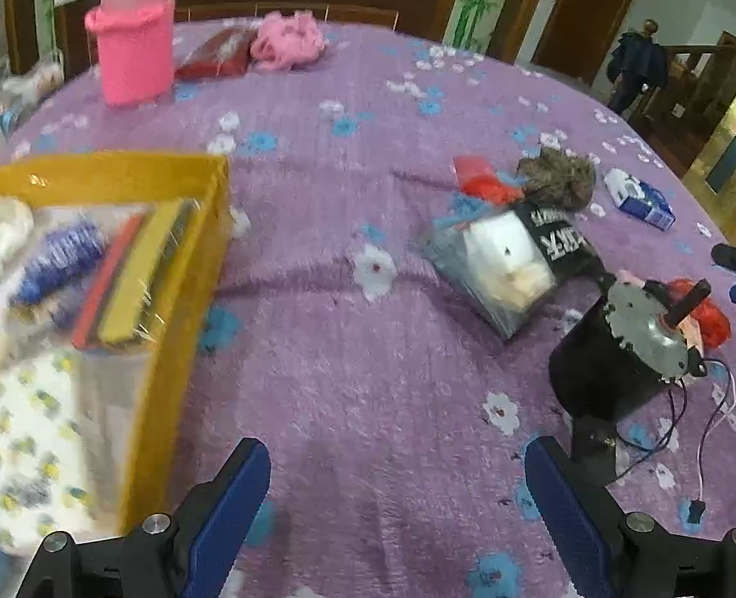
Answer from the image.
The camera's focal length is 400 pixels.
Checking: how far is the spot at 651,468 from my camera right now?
15.8cm
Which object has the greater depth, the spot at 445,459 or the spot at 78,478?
The spot at 445,459
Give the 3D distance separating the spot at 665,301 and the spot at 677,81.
347.1cm
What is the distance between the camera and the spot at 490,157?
33.1cm
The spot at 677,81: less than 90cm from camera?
No
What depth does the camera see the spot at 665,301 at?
16.4cm
